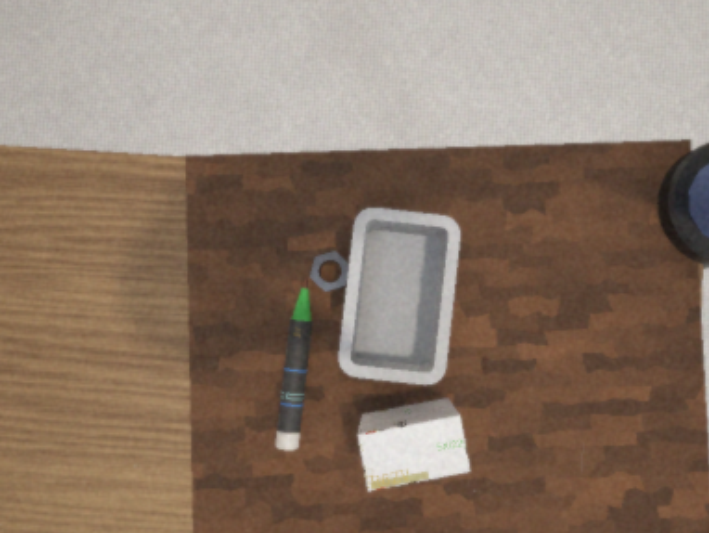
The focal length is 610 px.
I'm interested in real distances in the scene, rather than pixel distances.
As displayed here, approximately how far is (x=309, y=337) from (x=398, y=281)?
0.075 m

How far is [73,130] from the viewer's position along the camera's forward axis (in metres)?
1.416

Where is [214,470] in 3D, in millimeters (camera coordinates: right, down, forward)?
(-99, 146, 436)

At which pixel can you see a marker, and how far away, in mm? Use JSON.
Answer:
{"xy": [296, 374], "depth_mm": 422}

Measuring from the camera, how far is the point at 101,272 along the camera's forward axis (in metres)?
0.452

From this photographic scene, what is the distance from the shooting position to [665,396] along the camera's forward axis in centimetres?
42.3

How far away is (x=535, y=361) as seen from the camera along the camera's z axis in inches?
16.91

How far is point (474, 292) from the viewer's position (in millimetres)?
436

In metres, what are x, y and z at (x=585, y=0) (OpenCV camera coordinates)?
(0.533, -0.610, 1.375)

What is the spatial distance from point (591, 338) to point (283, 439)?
0.758 ft

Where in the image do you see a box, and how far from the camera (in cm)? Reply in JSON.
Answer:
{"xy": [412, 444], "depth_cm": 35.9}

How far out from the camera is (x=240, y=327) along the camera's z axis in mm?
443

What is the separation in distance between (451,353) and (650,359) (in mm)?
145

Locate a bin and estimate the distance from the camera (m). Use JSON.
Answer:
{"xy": [399, 296], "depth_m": 0.435}

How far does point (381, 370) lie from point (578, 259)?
17.1cm

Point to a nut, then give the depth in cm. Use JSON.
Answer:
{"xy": [318, 272], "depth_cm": 42.9}

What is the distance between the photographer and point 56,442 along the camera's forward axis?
44.5 cm

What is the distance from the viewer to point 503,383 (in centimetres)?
43.0
